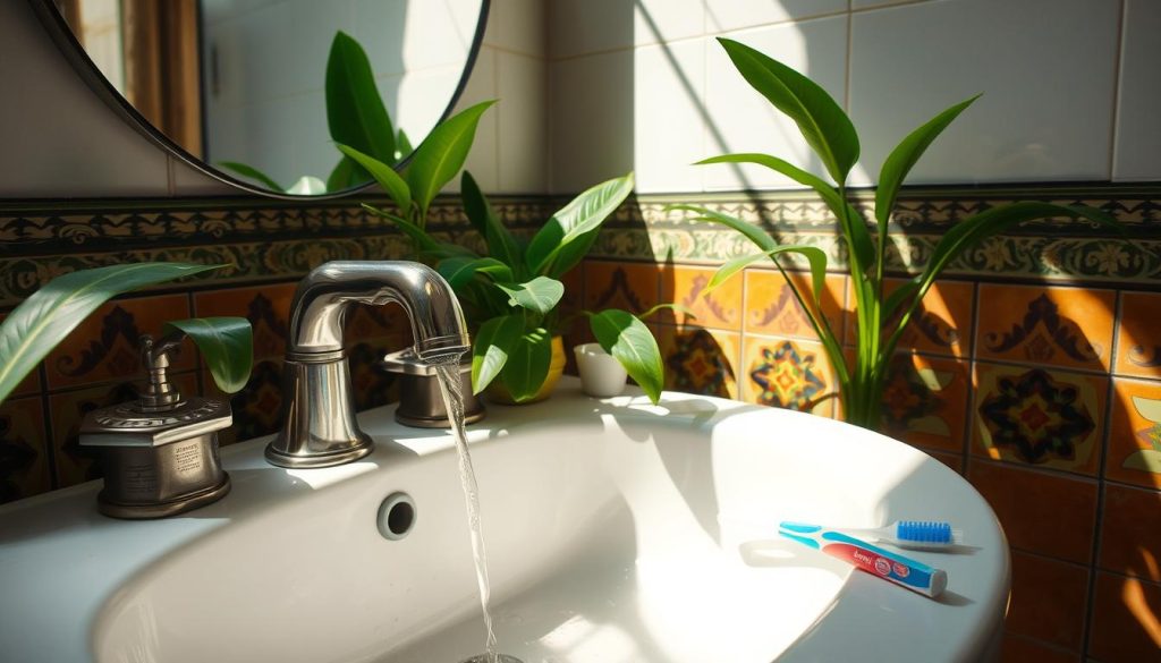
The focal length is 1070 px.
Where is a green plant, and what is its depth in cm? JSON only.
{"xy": [856, 227], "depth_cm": 105.3}
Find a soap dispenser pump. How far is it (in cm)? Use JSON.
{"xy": [159, 445], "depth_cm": 83.2}
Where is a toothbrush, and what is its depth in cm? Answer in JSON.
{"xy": [907, 534], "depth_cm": 78.5}
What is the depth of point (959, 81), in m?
1.066
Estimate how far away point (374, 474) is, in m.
0.957
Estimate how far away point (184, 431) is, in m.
0.846
